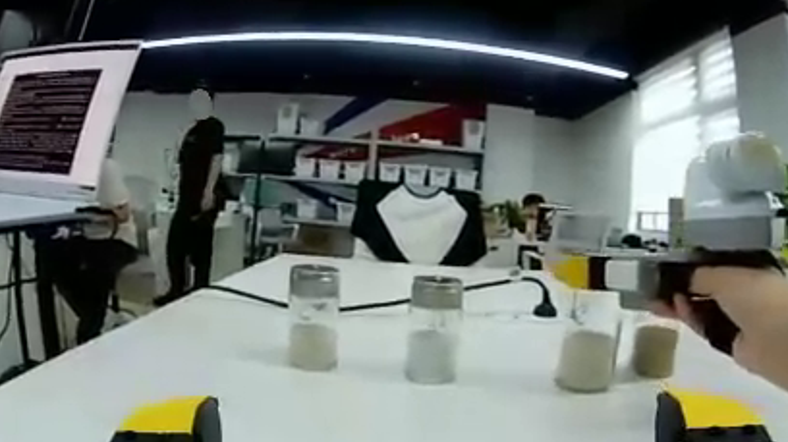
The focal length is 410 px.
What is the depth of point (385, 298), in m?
0.669
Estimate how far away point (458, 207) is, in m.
1.437
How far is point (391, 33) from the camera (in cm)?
364.8
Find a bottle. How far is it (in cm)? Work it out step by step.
Location: (435, 294)
Opposite edges: (410, 328), (458, 332)
Apparent span = sqrt((458 - 410)^2 + (332 - 328)^2) = 48 px
Actual span: about 4.0 cm
Depth = focal length * actual span / apparent span = 410 * 4.0 / 48 = 34.2 cm
